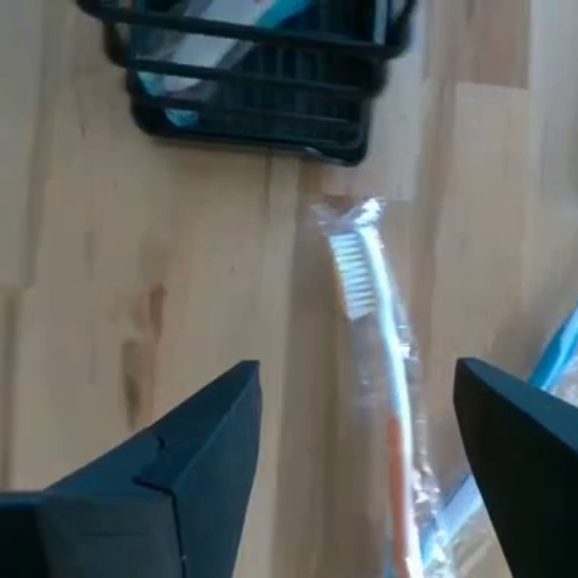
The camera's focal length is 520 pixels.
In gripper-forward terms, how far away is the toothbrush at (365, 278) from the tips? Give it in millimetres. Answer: 72 mm.
